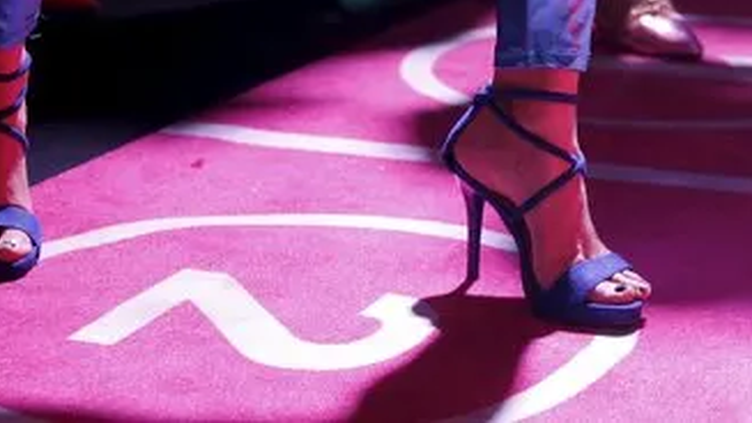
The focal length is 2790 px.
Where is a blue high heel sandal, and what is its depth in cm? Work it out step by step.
Position in the image: (513, 214)
Edges: (472, 102), (594, 329)
Apparent span = √((594 - 472)² + (329 - 102)²) = 258 px
Actual span ≈ 21.4 cm
Depth = focal length · actual span / apparent span = 2790 · 21.4 / 258 = 231.4 cm
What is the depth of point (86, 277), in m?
2.43
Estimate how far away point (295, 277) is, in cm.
243.1
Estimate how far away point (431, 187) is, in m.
2.72
